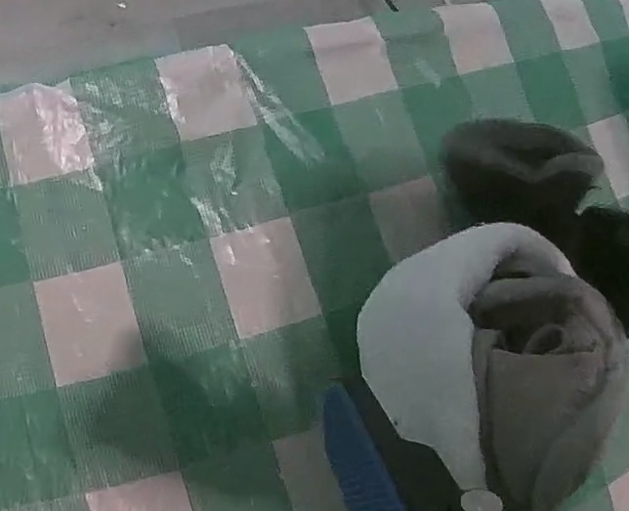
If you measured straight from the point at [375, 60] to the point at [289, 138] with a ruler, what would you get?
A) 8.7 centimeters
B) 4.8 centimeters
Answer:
B) 4.8 centimeters
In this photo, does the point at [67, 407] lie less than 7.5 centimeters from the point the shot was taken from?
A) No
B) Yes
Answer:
A) No
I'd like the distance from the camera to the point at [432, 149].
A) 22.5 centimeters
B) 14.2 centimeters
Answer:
A) 22.5 centimeters
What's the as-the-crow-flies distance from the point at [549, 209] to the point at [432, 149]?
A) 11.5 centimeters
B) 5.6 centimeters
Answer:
B) 5.6 centimeters
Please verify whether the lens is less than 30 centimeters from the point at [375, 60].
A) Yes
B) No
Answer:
A) Yes
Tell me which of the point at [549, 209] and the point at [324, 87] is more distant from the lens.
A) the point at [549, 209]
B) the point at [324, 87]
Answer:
B) the point at [324, 87]
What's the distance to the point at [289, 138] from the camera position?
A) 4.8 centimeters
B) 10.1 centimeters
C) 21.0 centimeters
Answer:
C) 21.0 centimeters
